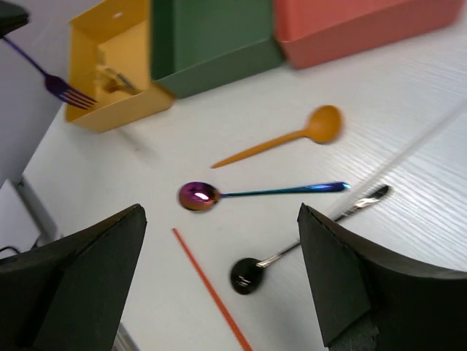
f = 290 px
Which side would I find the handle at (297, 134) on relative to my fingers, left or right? right
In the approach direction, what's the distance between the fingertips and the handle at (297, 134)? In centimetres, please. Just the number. 17.5
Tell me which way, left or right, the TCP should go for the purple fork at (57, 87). left
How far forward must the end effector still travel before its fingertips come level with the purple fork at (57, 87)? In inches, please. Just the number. 7.9
